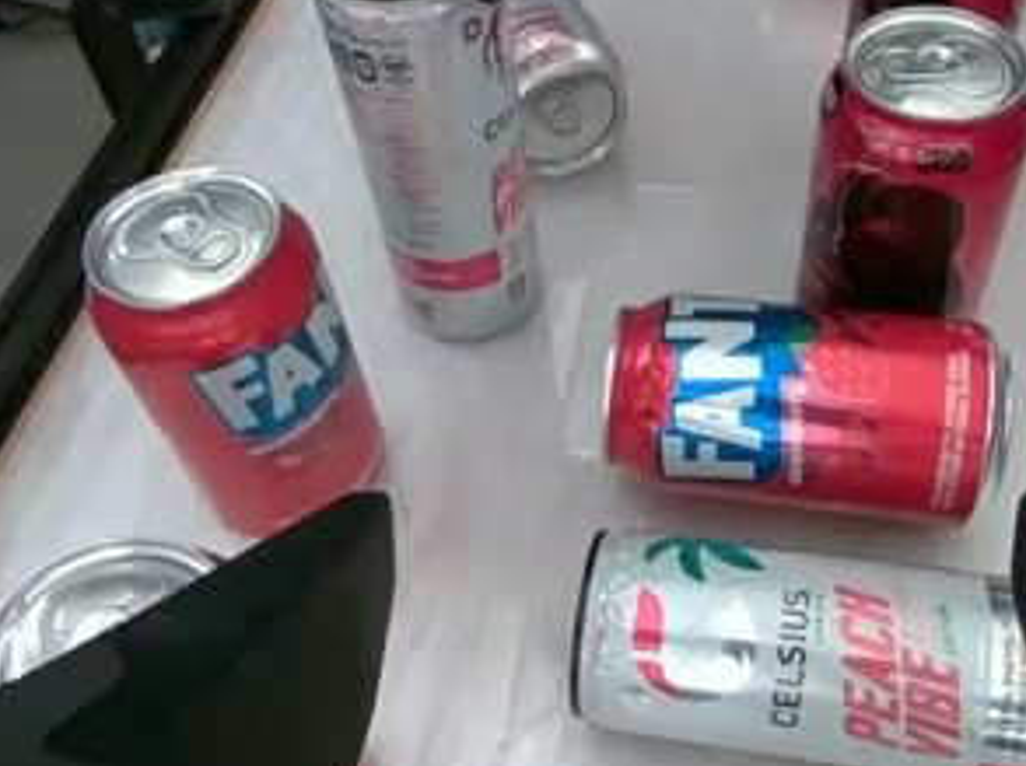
(1) Does a rightward nudge carry the slim can at (758, 648) toward the centre or away from the centre of the image?
Solution: Away from the centre
(2) Suppose two copies of the slim can at (758, 648) slid sideways at the same speed in opposite directions. Which way, left or right, is the one that exits the photo last going?
Solution: Left
